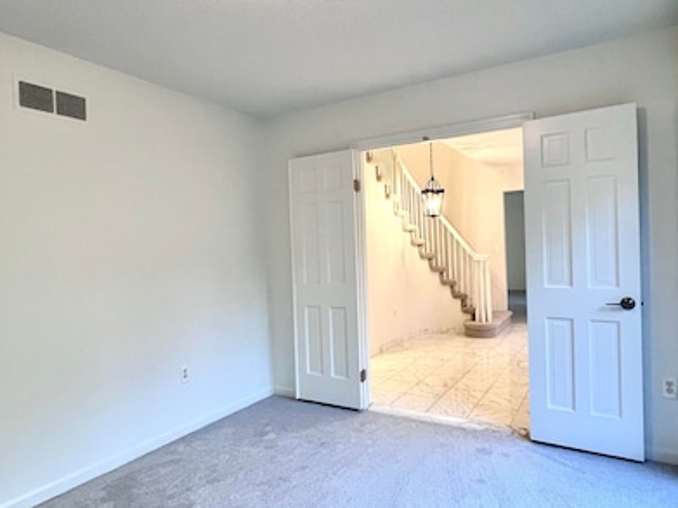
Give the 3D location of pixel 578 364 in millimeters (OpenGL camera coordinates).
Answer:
(1459, -674, -2677)

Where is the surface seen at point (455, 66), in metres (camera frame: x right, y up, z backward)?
(0.77, 1.24, -2.92)

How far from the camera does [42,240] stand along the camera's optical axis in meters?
2.52

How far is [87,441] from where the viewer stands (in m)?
2.68

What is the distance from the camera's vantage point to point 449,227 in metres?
6.89

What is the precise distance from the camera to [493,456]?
266 cm

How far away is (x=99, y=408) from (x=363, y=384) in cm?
185

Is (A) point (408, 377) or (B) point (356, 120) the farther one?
(A) point (408, 377)

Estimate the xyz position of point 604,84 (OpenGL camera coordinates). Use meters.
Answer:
(1.59, 1.02, -2.62)

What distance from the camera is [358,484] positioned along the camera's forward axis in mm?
2433

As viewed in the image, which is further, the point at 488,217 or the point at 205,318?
the point at 488,217

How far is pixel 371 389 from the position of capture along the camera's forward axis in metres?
4.10

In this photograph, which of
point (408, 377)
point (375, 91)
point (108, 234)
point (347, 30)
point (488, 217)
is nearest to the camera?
point (347, 30)

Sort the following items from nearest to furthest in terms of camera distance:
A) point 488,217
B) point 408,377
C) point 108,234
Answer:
1. point 108,234
2. point 408,377
3. point 488,217

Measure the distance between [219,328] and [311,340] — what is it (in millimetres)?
769

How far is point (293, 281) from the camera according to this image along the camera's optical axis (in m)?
3.90

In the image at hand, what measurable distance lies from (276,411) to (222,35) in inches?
107

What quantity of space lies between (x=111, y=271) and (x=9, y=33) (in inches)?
54.1

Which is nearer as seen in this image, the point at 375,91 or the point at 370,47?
the point at 370,47

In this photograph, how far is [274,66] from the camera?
286 centimetres

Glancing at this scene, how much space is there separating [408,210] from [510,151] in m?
1.85

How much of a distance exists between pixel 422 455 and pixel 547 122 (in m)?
2.18

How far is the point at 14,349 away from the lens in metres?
2.39
